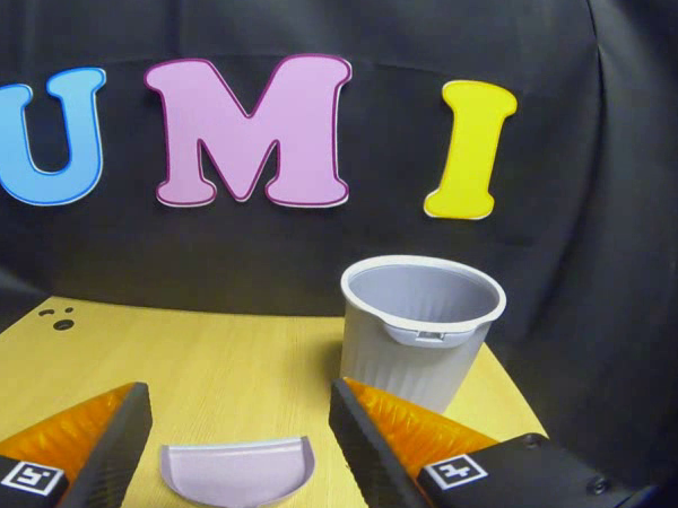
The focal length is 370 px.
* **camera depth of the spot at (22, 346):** 16.8 in
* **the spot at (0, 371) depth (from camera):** 14.0 in
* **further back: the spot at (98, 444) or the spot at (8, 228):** the spot at (8, 228)
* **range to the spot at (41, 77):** 13.1 in
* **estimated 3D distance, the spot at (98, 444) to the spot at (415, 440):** 4.0 in
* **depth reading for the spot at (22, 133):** 14.3 in
